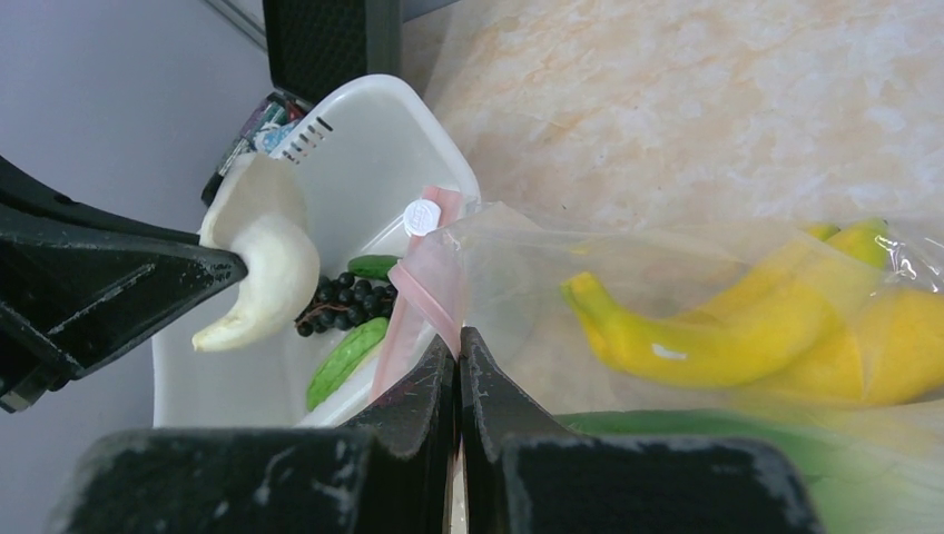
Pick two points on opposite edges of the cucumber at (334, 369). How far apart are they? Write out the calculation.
Real size ≈ 11.1 cm
Edges: (307, 400), (382, 317)
Size in pixels = √((382 - 307)² + (400 - 317)²) = 112 px
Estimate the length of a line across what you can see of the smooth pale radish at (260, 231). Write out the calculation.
Real size ≈ 8.8 cm
Edges: (253, 341), (265, 156)
Size in pixels = √((265 - 253)² + (341 - 156)²) = 185 px
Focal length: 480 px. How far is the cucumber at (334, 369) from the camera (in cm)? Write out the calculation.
Distance from the camera = focal length × real size / size in pixels = 480 × 11.1 / 112 = 47.6 cm
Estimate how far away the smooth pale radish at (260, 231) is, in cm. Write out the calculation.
Distance from the camera = focal length × real size / size in pixels = 480 × 8.8 / 185 = 22.8 cm
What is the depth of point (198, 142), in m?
0.79
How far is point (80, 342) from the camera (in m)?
0.20
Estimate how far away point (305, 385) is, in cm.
52.0
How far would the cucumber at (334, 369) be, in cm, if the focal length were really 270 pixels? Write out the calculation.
Distance from the camera = focal length × real size / size in pixels = 270 × 11.1 / 112 = 26.8 cm
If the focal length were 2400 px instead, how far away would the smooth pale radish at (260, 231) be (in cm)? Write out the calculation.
Distance from the camera = focal length × real size / size in pixels = 2400 × 8.8 / 185 = 114.2 cm
